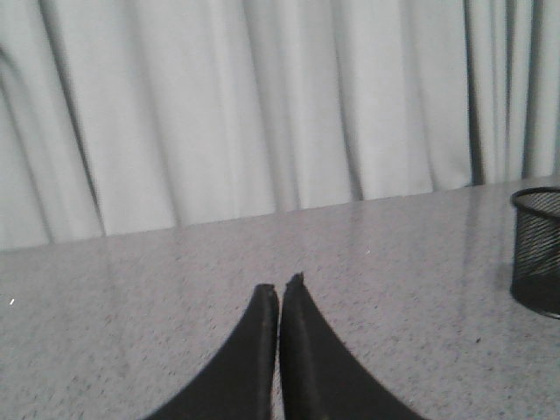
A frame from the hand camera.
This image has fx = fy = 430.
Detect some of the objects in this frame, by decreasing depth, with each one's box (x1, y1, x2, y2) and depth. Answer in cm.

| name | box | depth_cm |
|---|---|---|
| white curtain | [0, 0, 560, 248] | 57.9 |
| black mesh basket | [511, 187, 560, 318] | 38.2 |

